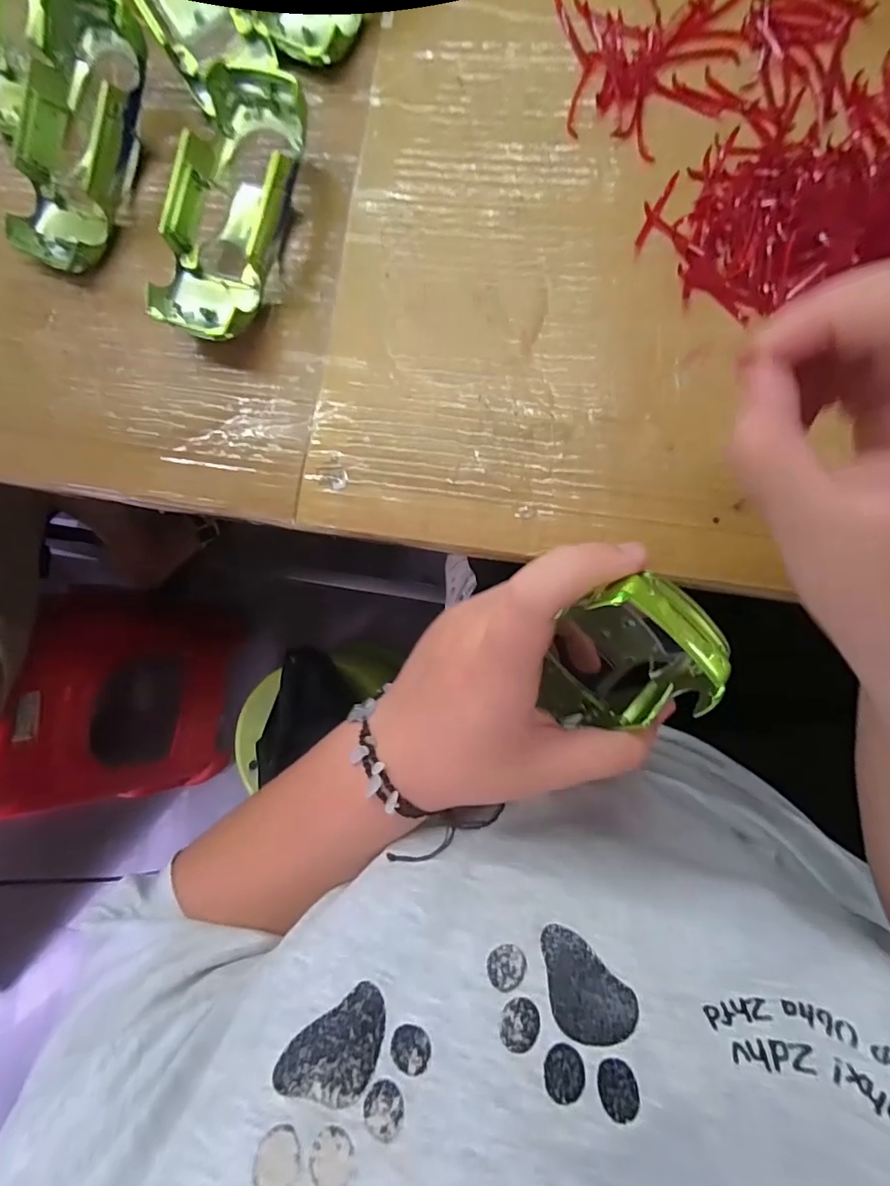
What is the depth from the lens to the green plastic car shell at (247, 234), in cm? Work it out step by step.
Edge pixels: (261, 68), (194, 337)
Real span parallel to the image plane ≈ 14.6 cm
Span in pixels = √((261 − 194)² + (337 − 68)²) = 277 px
Focal length ≈ 530 px
Depth = focal length × real span ÷ span in pixels = 530 × 14.6 ÷ 277 = 27.9 cm
